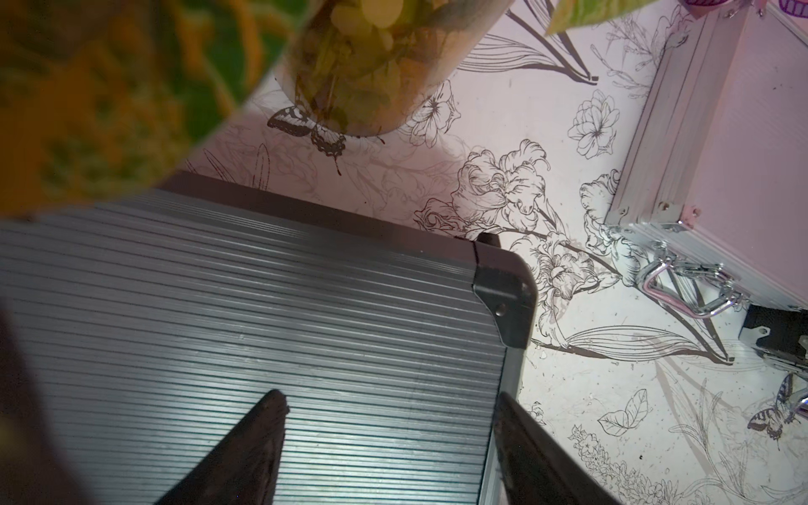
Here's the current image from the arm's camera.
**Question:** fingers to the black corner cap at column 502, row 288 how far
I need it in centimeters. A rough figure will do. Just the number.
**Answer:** 9

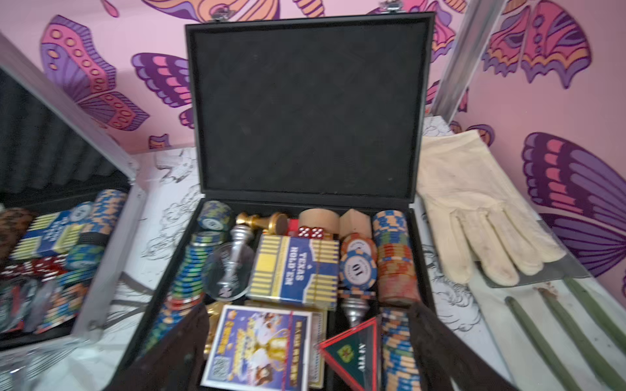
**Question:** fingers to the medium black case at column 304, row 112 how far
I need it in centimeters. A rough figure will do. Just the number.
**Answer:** 24

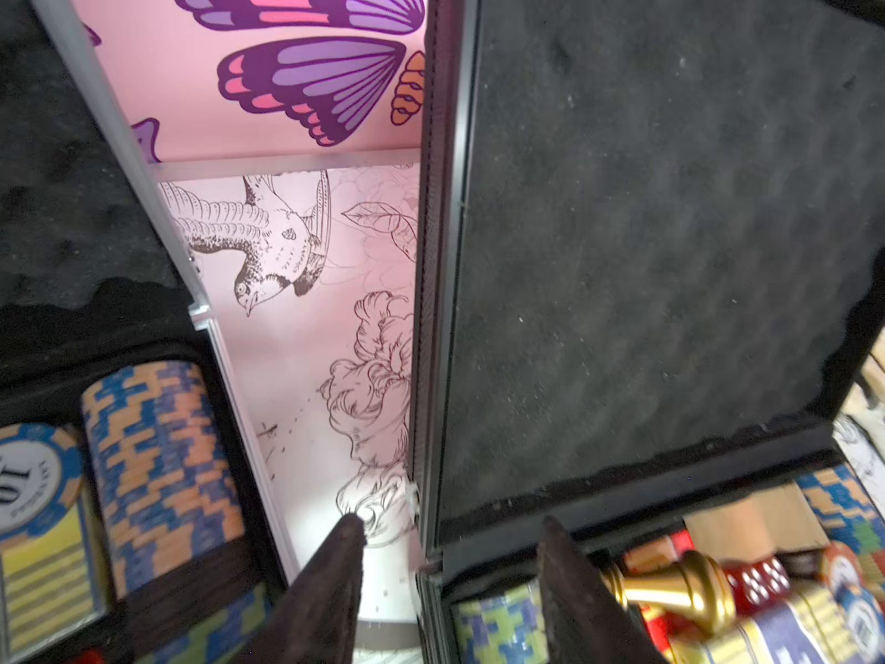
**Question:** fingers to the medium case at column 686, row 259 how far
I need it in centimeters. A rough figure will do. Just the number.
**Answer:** 13

